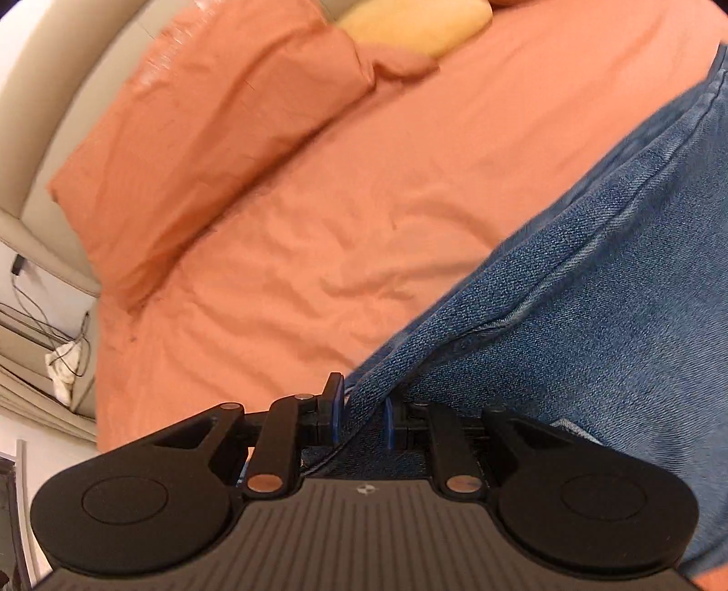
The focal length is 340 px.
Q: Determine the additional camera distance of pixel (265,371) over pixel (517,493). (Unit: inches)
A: 9.7 in
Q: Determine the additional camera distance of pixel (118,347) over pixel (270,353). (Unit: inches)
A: 8.9 in
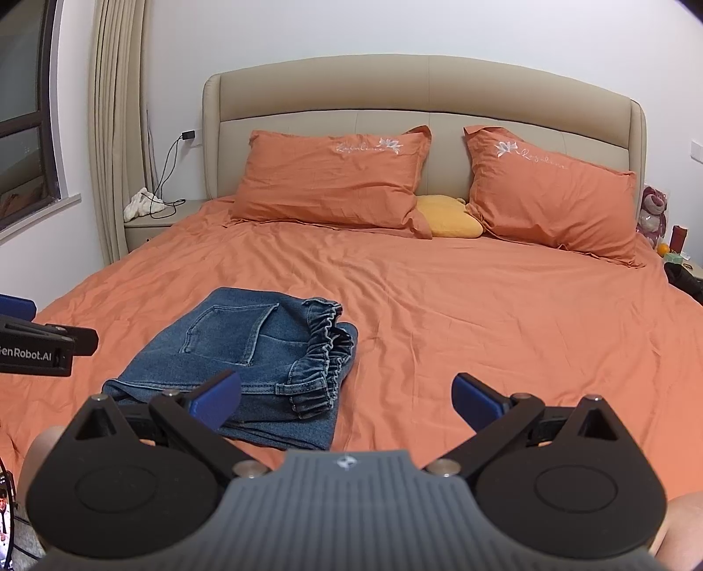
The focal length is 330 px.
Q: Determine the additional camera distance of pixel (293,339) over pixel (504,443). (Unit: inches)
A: 14.2 in
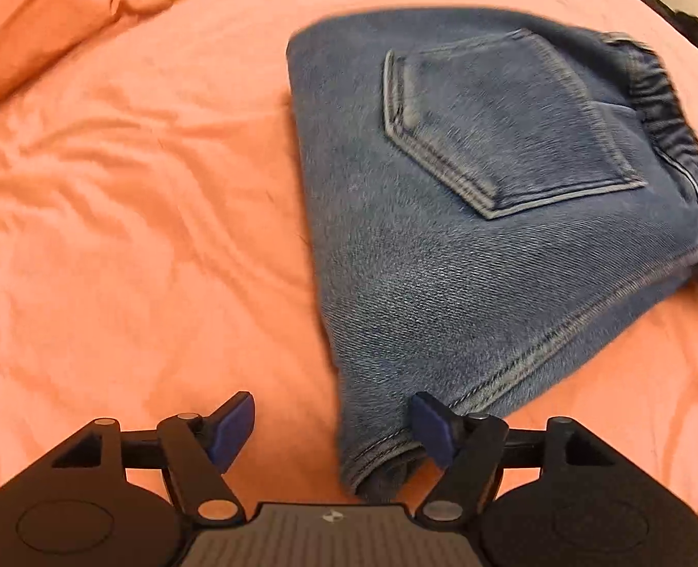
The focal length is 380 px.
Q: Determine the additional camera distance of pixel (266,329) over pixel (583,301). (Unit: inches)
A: 2.2 in
